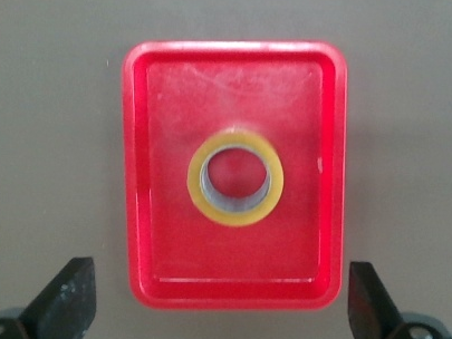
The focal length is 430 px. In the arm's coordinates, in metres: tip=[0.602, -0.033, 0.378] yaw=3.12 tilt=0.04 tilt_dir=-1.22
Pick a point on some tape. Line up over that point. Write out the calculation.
Tape: at (220, 207)
Where the gripper would land: (246, 142)
Gap right in the image ≈ -0.032 m
Gap up in the image ≈ -0.079 m
Image right, in the arm's axes = (cos(yaw), sin(yaw)) = (cos(3.12), sin(3.12)) = (-1.000, 0.022)
Image up, in the arm's axes = (-sin(yaw), cos(yaw)) = (-0.022, -1.000)
Move = gap right × image right + gap up × image up = -0.032 × (-1.000, 0.022) + (-0.079) × (-0.022, -1.000) = (0.034, 0.078) m
New position = tip + move = (0.602, -0.033) + (0.034, 0.078) = (0.636, 0.045) m
Distance to move = √(0.034² + 0.078²) = 0.085 m
Lined up before moving (within 0.02 m)? 0.085 ≥ 0.02, so no
